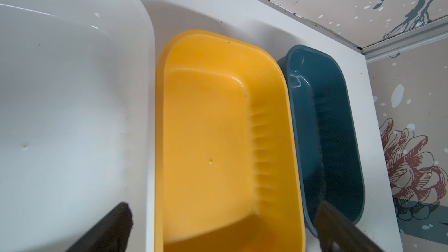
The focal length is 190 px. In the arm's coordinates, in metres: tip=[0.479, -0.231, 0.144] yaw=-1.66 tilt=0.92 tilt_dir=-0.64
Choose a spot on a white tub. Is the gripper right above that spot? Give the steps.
White tub: at (38, 82)
Where the gripper would land: (150, 186)
Gap right in the image ≈ -0.098 m
Gap up in the image ≈ 0.083 m
Image right, in the arm's axes = (cos(yaw), sin(yaw)) = (cos(-1.66), sin(-1.66)) = (-0.089, -0.996)
Image up, in the arm's axes = (-sin(yaw), cos(yaw)) = (0.996, -0.089)
Move = gap right * image right + gap up * image up = -0.098 * (-0.089, -0.996) + 0.083 * (0.996, -0.089) = (0.091, 0.090) m
New position = tip + move = (0.479, -0.231) + (0.091, 0.090) = (0.570, -0.141) m
Distance to move = sqrt(0.091^2 + 0.090^2) = 0.128 m
Lined up (within 0.02 m)? 0.128 >= 0.02, so no
